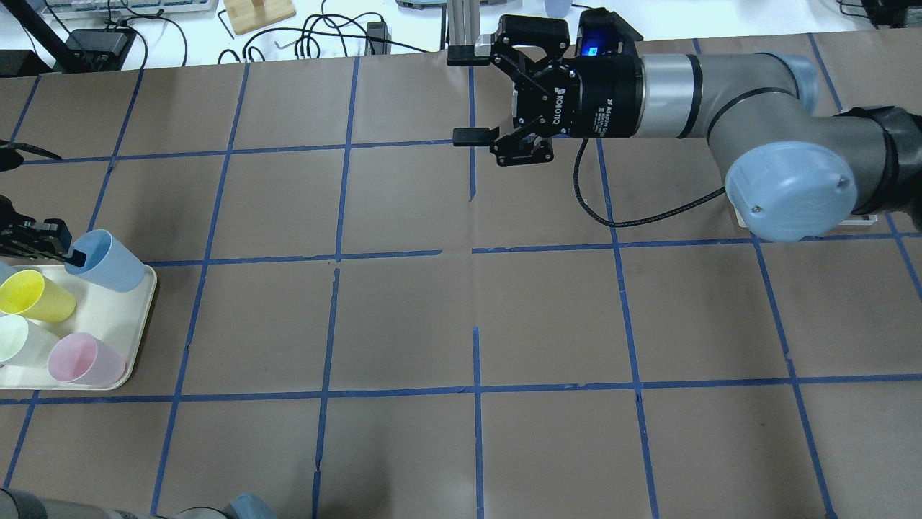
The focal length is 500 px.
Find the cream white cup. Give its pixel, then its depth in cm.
(23, 342), 77.8 cm
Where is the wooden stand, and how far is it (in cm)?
(244, 16), 126.0 cm
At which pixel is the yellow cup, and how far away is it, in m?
(24, 293), 0.844 m
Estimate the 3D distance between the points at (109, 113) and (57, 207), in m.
0.23
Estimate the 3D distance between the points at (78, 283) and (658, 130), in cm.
97.6
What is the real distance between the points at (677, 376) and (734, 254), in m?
0.25
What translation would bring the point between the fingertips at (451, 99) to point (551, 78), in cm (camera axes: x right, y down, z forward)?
9.0, -0.8, -3.5
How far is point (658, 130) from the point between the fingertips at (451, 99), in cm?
19.6
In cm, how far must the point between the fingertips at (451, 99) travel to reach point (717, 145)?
24.0
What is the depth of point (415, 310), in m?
0.84
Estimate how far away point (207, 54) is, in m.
1.22
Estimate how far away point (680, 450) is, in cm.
73.4
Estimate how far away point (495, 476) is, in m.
0.73
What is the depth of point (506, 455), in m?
0.74
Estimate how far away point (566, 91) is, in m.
0.46
